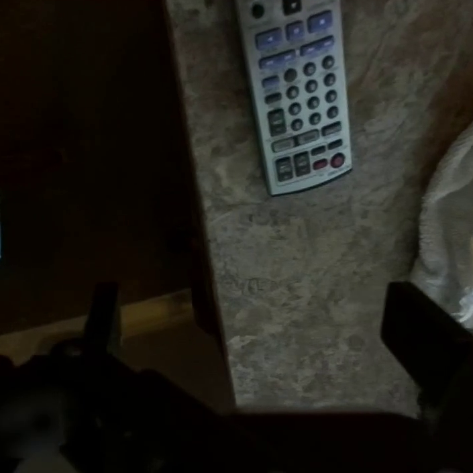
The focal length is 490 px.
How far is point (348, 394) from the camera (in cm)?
38.1
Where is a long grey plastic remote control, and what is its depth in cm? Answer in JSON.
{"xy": [289, 19], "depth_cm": 23.3}
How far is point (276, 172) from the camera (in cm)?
27.7
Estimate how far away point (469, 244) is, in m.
0.292
